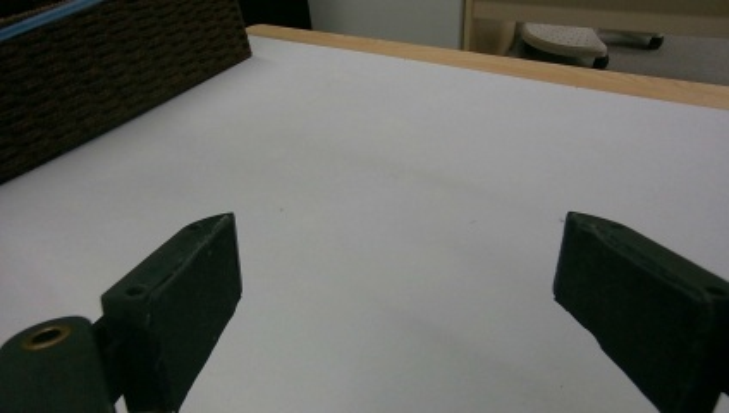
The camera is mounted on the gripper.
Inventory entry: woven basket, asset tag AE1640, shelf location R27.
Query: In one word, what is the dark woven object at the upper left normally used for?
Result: Storage
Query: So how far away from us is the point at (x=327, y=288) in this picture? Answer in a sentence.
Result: The point at (x=327, y=288) appears at a camera distance of 224 mm.
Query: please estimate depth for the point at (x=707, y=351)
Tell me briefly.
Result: The camera depth at the point at (x=707, y=351) is 63 mm.
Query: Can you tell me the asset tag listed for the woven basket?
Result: Asset tag AE1640
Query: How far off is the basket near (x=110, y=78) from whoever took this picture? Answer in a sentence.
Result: Looking through the camera, the basket near (x=110, y=78) is about 389 mm away.
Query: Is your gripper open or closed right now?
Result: It's open.
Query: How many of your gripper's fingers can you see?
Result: I can see two gripper fingers.
